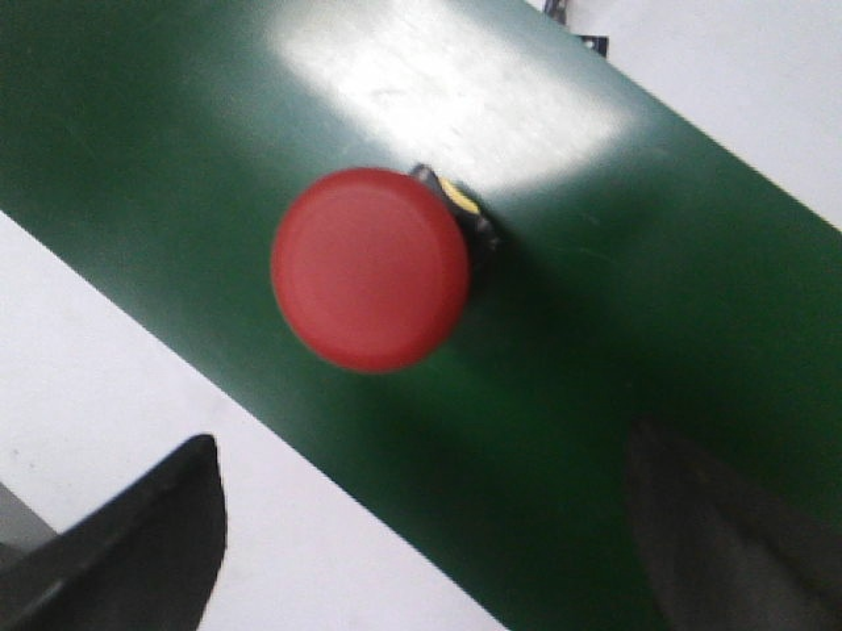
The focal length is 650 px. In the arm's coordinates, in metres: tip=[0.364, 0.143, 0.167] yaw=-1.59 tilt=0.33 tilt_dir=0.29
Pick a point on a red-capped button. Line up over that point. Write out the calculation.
Red-capped button: at (370, 255)
Where the gripper would land: (459, 392)
Gap right in the image ≈ -0.009 m
Gap up in the image ≈ 0.040 m
Image right, in the arm's axes = (cos(yaw), sin(yaw)) = (cos(-1.59), sin(-1.59)) = (-0.019, -1.000)
Image up, in the arm's axes = (-sin(yaw), cos(yaw)) = (1.000, -0.019)
Move = gap right * image right + gap up * image up = -0.009 * (-0.019, -1.000) + 0.040 * (1.000, -0.019) = (0.040, 0.008) m
Target = tip + move = (0.364, 0.143) + (0.040, 0.008) = (0.404, 0.151) m
Length of the move = sqrt(0.040^2 + 0.008^2) = 0.041 m
Lined up before the move (within 0.02 m)? 0.041 >= 0.02, so no
